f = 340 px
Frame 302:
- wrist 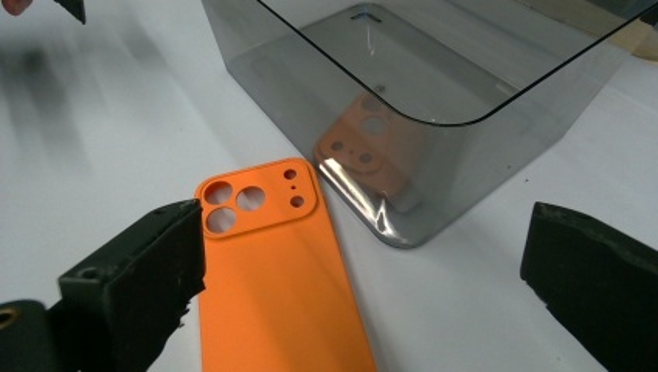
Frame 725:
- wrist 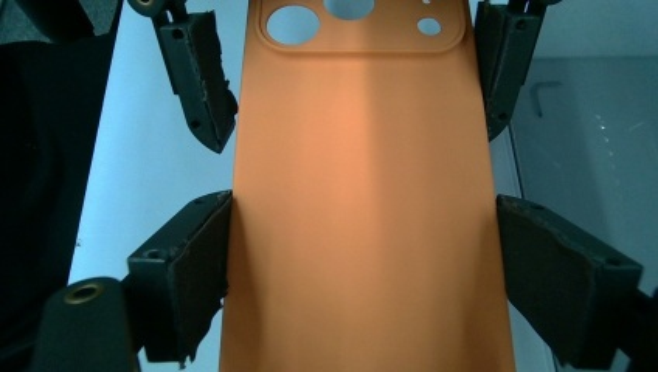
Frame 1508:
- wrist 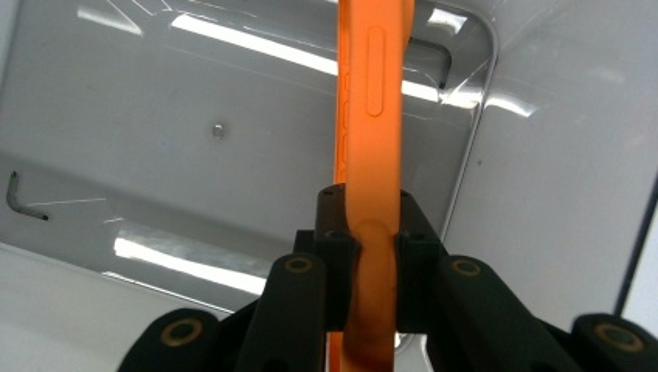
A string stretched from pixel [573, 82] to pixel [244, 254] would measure 16.9 centimetres.
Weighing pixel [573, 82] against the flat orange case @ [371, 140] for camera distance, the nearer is the flat orange case @ [371, 140].
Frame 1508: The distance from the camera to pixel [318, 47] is 15.3 centimetres.
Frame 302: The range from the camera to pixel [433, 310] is 16.9 centimetres.
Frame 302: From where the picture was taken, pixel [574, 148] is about 22.4 centimetres away.
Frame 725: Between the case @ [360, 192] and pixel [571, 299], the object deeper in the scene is the case @ [360, 192].
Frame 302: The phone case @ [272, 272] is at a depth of 17.1 centimetres.
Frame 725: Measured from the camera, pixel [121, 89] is 19.5 centimetres away.
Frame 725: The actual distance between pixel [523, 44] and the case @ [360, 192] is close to 5.6 centimetres.
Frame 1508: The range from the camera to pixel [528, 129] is 15.1 centimetres.
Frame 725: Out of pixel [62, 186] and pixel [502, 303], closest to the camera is pixel [502, 303].
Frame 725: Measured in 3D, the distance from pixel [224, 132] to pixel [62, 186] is 21.4 centimetres.
